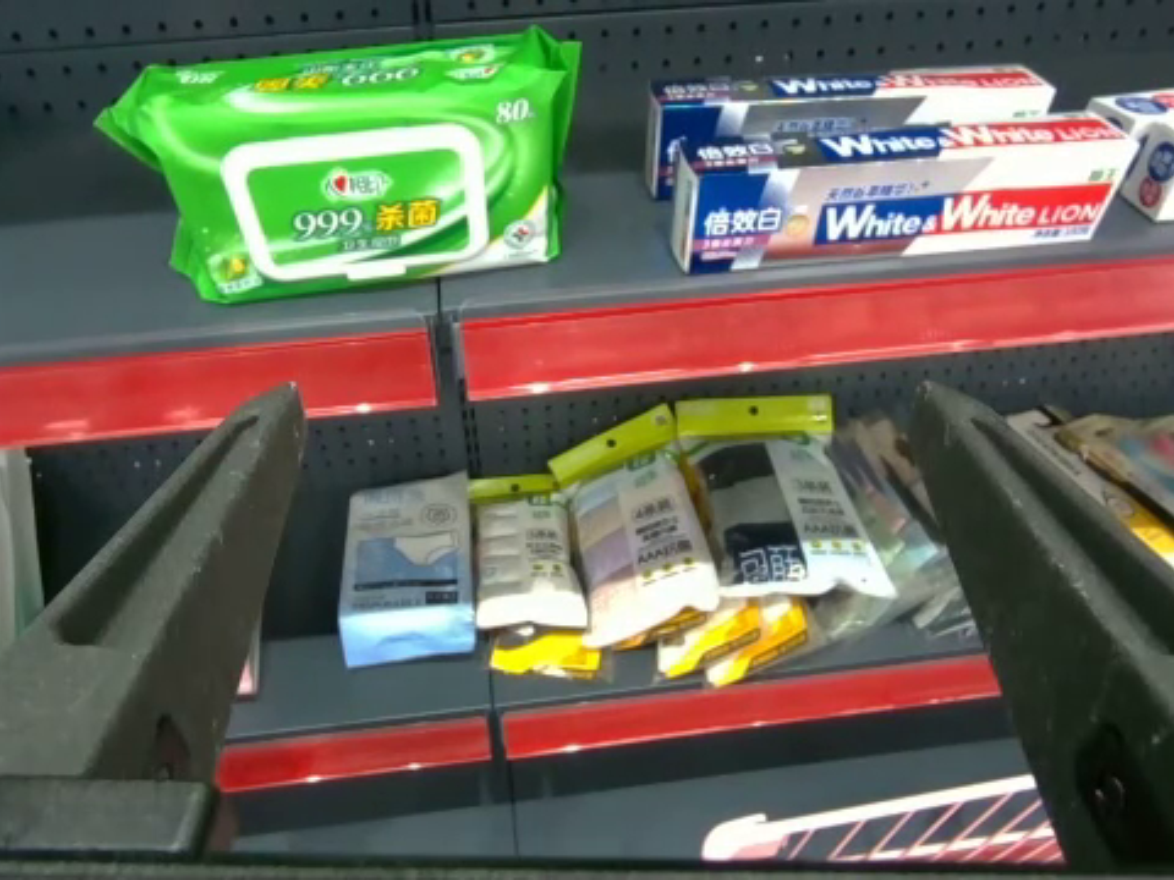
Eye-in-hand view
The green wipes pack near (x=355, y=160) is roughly 11.2 cm across.
